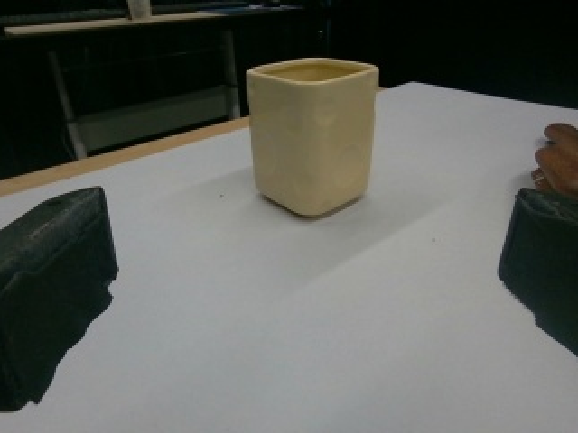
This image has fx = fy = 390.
What's the length of the vector from the point at 120,26 to the point at 302,336? Answer in a sentence. A string stretched from the point at 120,26 to the point at 302,336 would measure 110.6 centimetres.
How far does the camera sit from the cup at pixel 313,136? Answer in a sentence. The estimated depth of the cup at pixel 313,136 from the camera is 27.6 centimetres.
For this image, determine the depth of the point at 461,152. Answer in a sentence. The scene depth at the point at 461,152 is 43.6 centimetres.
depth from camera for the point at 120,26
Answer in a sentence. From the lens, the point at 120,26 is about 103.4 centimetres away.
Less than 20 centimetres between the lens and the point at 416,128? Return a boolean. False
